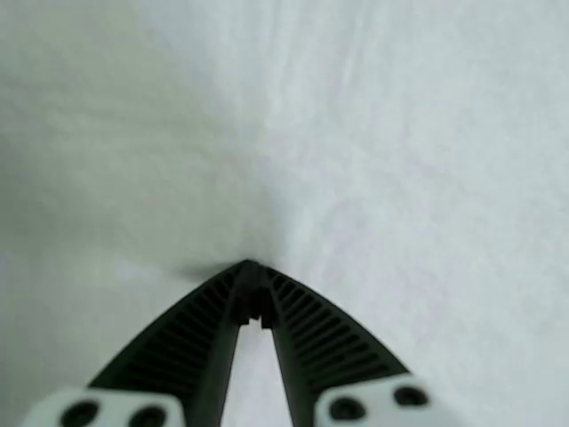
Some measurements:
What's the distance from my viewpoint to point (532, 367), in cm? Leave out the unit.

19

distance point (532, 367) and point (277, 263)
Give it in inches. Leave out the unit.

5

